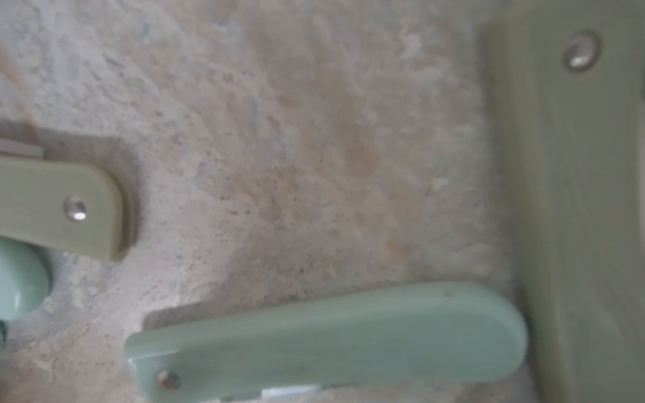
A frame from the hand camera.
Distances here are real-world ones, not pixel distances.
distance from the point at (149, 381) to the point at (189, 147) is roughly 0.060 metres
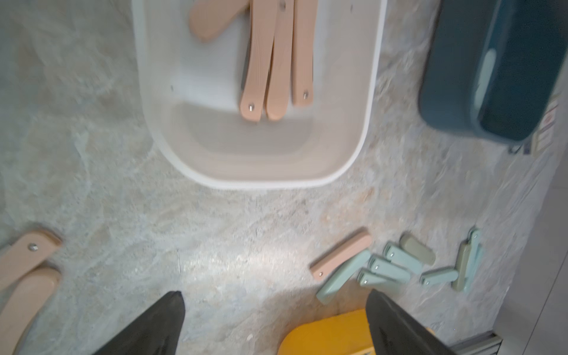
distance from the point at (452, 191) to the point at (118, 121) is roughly 0.456 metres
